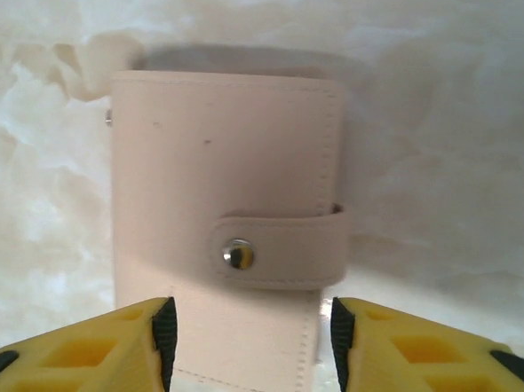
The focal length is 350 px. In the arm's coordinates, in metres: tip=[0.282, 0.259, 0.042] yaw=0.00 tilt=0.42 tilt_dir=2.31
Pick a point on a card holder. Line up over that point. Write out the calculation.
Card holder: at (226, 197)
Going straight down, the gripper lands at: (266, 294)
Offset right in the picture ~ -0.012 m
Offset up in the picture ~ 0.029 m
Picture right, in the arm's axes = (cos(yaw), sin(yaw)) = (cos(0.00), sin(0.00)) = (1.000, 0.000)
Picture up, in the arm's axes = (-sin(yaw), cos(yaw)) = (0.000, 1.000)
Move = offset right * picture right + offset up * picture up = -0.012 * (1.000, 0.000) + 0.029 * (0.000, 1.000) = (-0.012, 0.029) m
Target = tip + move = (0.282, 0.259) + (-0.012, 0.029) = (0.270, 0.288) m
Length of the move = sqrt((-0.012)**2 + 0.029**2) = 0.031 m
Lined up before moving (within 0.02 m)? 0.031 >= 0.02, so no
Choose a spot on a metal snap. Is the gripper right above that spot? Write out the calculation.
Metal snap: at (238, 254)
Going straight down, the gripper lands at: (266, 294)
Offset right in the picture ~ -0.008 m
Offset up in the picture ~ 0.012 m
Picture right, in the arm's axes = (cos(yaw), sin(yaw)) = (cos(0.00), sin(0.00)) = (1.000, 0.000)
Picture up, in the arm's axes = (-sin(yaw), cos(yaw)) = (0.000, 1.000)
Move = offset right * picture right + offset up * picture up = -0.008 * (1.000, 0.000) + 0.012 * (0.000, 1.000) = (-0.008, 0.012) m
Target = tip + move = (0.282, 0.259) + (-0.008, 0.012) = (0.274, 0.271) m
Length of the move = sqrt((-0.008)**2 + 0.012**2) = 0.014 m
Lined up (within 0.02 m)? 0.014 < 0.02, so yes
